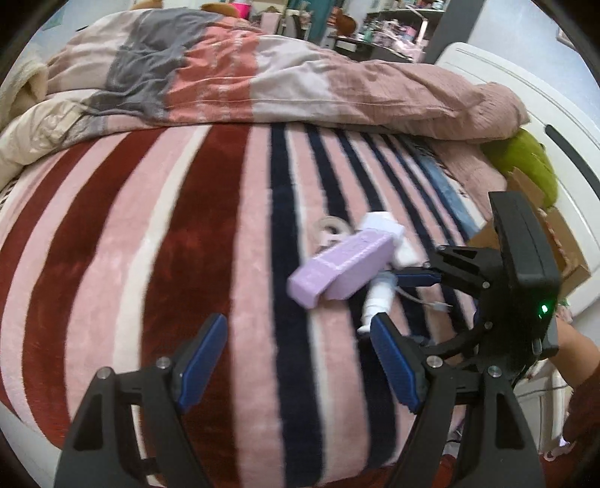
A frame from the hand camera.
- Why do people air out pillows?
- To remove moisture and odors.
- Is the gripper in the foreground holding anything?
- No, the jaws in the foreground are open with nothing between them.
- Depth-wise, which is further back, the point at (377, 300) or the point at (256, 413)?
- the point at (377, 300)
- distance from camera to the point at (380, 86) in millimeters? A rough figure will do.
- 383 mm
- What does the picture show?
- A bed with a striped cover and a rumpled quilt, with a few small items including a light purple box lying on it and black gripper arms with blue pads in front.
